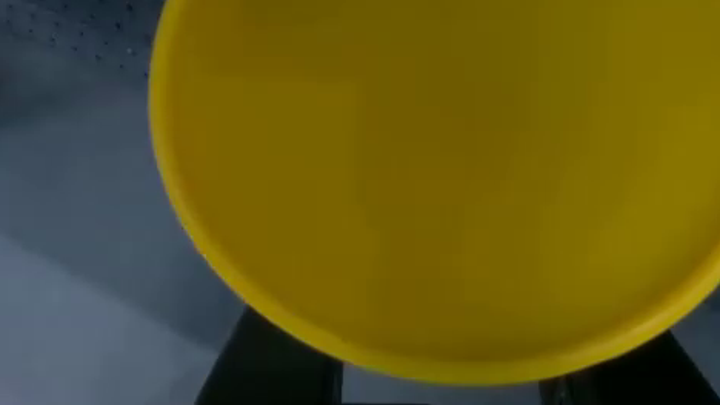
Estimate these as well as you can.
The point at x=83, y=105 — depth?
1) 25 centimeters 2) 61 centimeters 3) 16 centimeters 4) 39 centimeters
4)
Depth reading at the point at x=83, y=354?
1) 61 centimeters 2) 29 centimeters
2)
Who's closer to the camera, the point at x=56, y=379 or the point at x=50, y=119?
1) the point at x=56, y=379 2) the point at x=50, y=119
1)
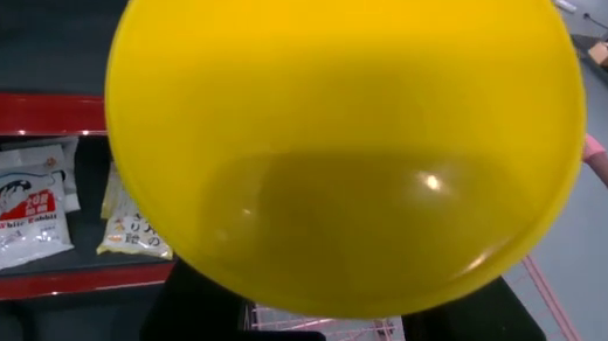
The point at x=596, y=301 — depth?
1) 92 centimeters 2) 36 centimeters 3) 57 centimeters 4) 147 centimeters
4)
Depth reading at the point at x=132, y=270?
1) 103 centimeters 2) 65 centimeters
2)
Who's closer to the camera, the point at x=14, y=54 or the point at x=95, y=14?
1) the point at x=14, y=54 2) the point at x=95, y=14
1)
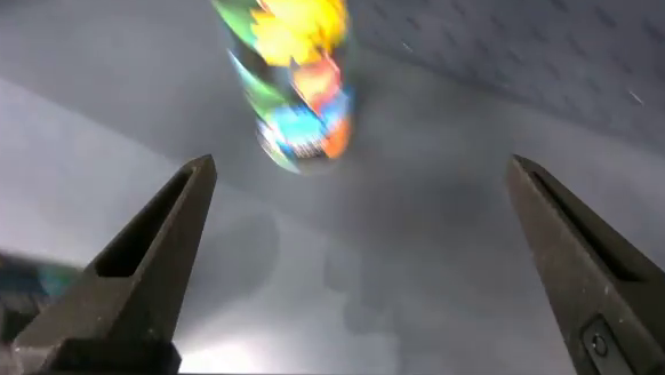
The point at x=397, y=328 — depth?
1) 42 centimeters 2) 20 centimeters
2)
Depth reading at the blurred colourful can at x=296, y=78?
1) 29 centimeters 2) 53 centimeters 3) 16 centimeters
3)
Who's closer to the camera, the point at x=350, y=352 or the point at x=57, y=225?
1) the point at x=350, y=352 2) the point at x=57, y=225
1)
